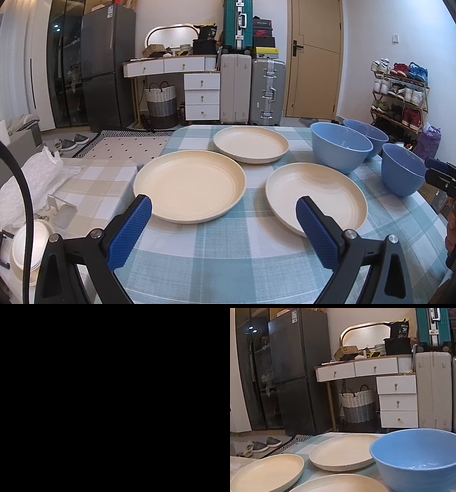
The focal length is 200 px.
Give me the range from the camera to the white dresser at (x=395, y=396). Use feet. -> ~6.4 feet
Which is further off, pixel (x=299, y=351) or pixel (x=258, y=325)? -> pixel (x=258, y=325)
is pixel (x=411, y=384) behind pixel (x=265, y=413) depth-wise -> no
Of pixel (x=346, y=483) and pixel (x=254, y=406), is the latter farther from the camera? -> yes
I need the actual distance from the white dresser at (x=395, y=396) to pixel (x=265, y=413), not the on-screen one. Use feet. -> ~6.6 feet
